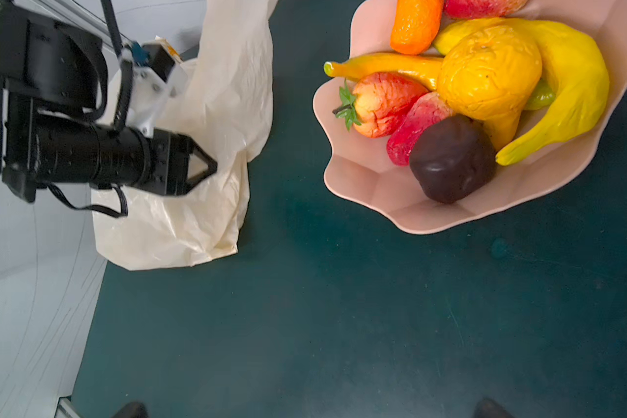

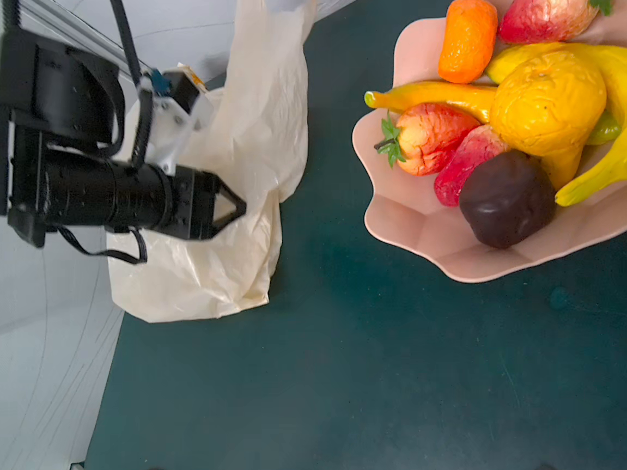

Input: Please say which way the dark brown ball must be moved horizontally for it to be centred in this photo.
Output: left
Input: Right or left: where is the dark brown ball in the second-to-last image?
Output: right
